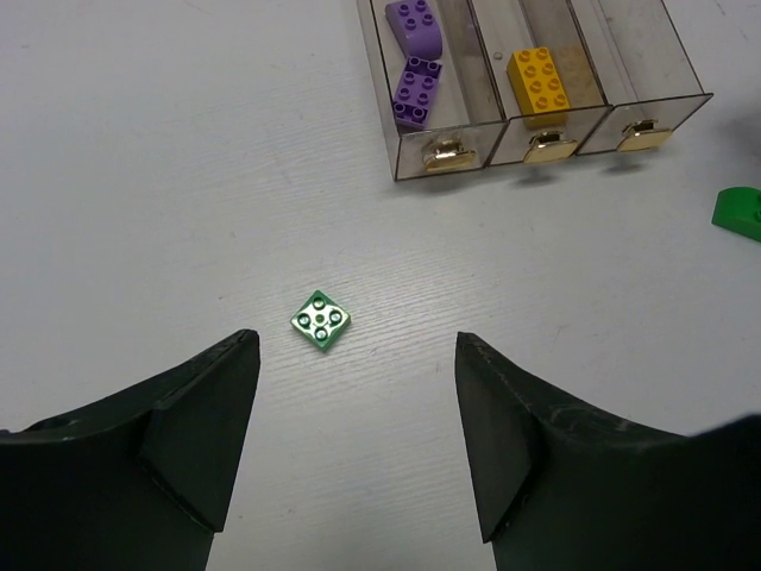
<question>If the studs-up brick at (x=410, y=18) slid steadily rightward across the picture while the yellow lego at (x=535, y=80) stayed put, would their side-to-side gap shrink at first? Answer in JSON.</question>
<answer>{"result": "yes"}</answer>
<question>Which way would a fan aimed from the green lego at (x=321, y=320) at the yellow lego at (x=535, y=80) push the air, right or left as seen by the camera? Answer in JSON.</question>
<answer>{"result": "right"}</answer>
